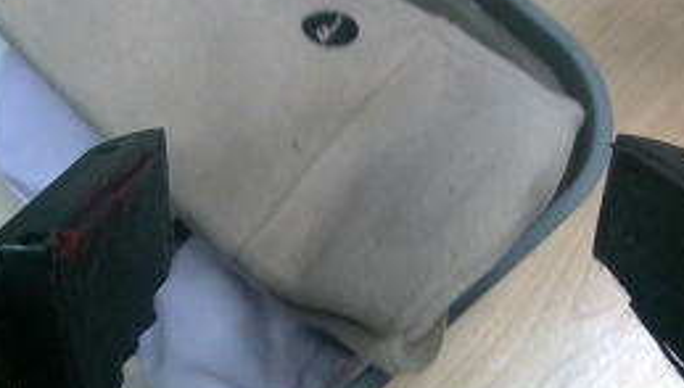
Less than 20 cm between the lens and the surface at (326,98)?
yep

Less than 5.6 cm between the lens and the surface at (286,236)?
nope

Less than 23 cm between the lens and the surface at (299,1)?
yep

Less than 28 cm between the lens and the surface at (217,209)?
yep

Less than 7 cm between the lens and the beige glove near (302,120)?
nope

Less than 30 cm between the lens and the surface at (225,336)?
yep

